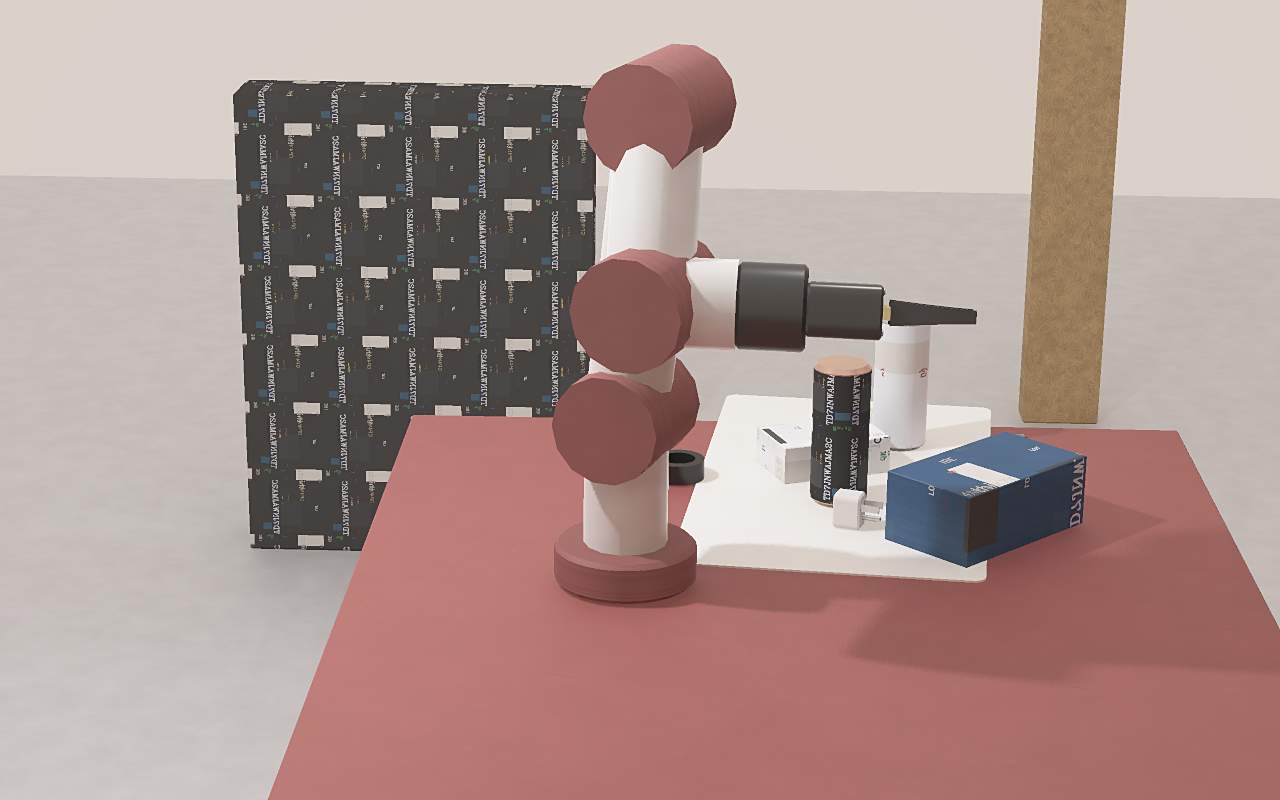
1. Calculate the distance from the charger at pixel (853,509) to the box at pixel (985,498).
About 0.14 m, straight-line.
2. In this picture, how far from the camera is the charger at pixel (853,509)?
I'd say 2.30 m.
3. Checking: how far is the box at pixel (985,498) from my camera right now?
Roughly 2.22 m.
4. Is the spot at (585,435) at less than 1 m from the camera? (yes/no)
no
